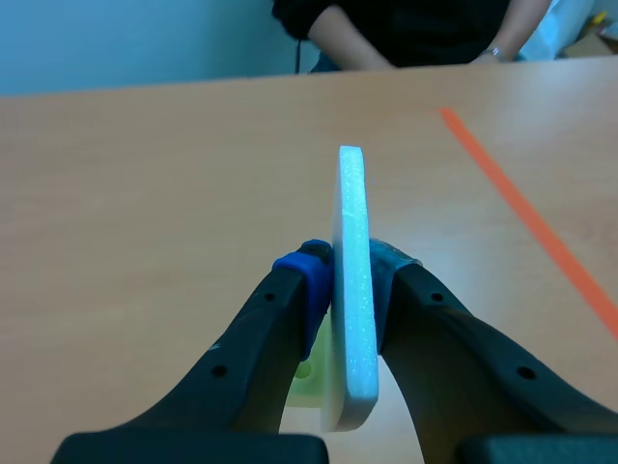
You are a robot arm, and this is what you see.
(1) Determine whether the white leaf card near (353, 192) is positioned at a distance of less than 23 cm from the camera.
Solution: Yes.
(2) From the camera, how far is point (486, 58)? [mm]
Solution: 682
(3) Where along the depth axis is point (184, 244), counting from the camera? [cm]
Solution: 27.8
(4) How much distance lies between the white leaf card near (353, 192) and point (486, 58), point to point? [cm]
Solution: 72.6
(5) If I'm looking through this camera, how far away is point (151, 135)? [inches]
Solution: 13.8
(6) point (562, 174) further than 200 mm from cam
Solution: Yes.
